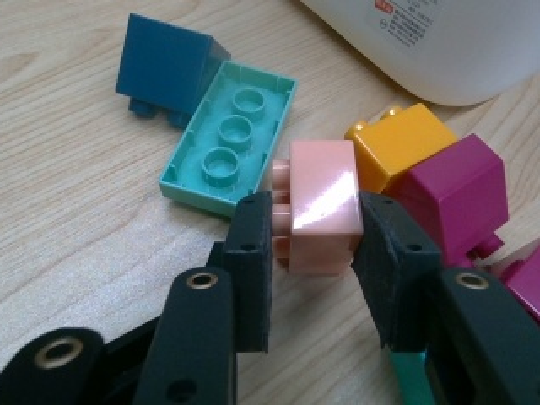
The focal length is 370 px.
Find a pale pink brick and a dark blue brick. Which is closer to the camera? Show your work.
Pale pink brick: at (326, 206), depth: about 8.6 cm
Dark blue brick: at (166, 70), depth: about 13.3 cm
Compare the depths: 8.6 < 13.3
Answer: pale pink brick
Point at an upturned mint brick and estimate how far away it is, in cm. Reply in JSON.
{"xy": [228, 139], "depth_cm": 13.2}
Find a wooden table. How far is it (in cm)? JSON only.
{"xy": [24, 210], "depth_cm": 12.3}
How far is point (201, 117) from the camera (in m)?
0.14
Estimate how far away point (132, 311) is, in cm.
11.1
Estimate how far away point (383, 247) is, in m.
0.08
